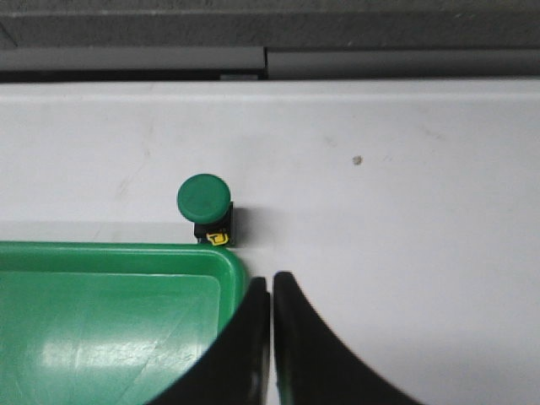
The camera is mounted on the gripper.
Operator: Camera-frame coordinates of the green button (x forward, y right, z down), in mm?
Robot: 292, -45, 5
